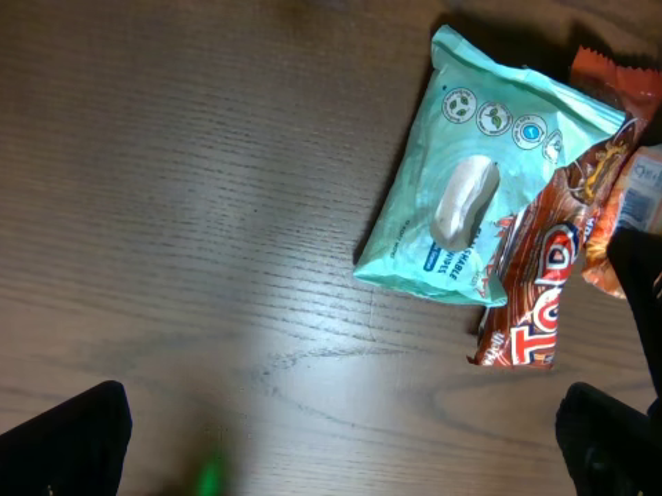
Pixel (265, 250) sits 245 millimetres from the camera.
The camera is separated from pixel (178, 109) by 210 millimetres.
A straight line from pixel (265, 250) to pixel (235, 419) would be 136 millimetres long.
